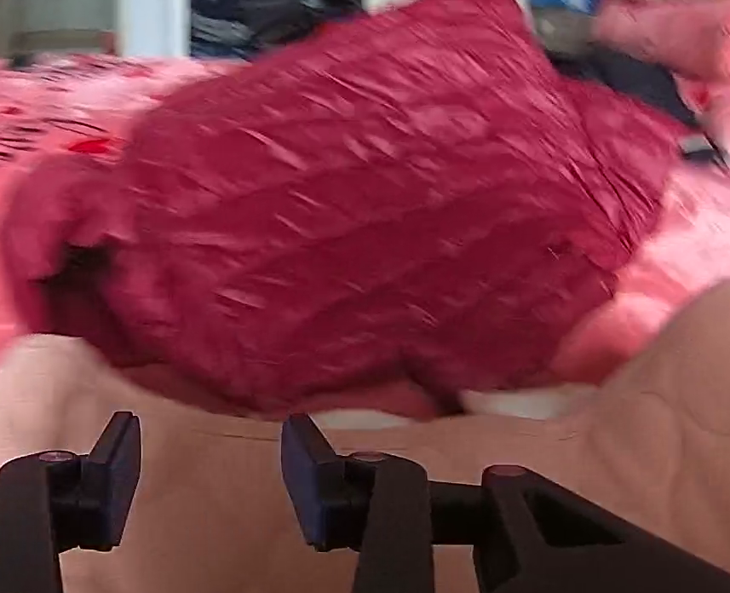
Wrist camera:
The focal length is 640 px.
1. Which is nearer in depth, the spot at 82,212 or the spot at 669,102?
spot at 82,212
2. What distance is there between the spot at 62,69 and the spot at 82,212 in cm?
106.3
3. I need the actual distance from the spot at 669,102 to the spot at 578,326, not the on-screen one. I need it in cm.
84.9
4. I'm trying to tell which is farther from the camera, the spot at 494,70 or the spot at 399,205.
spot at 494,70
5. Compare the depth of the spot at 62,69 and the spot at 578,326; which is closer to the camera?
spot at 578,326
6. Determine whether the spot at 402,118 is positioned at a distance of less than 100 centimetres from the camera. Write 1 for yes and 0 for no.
1
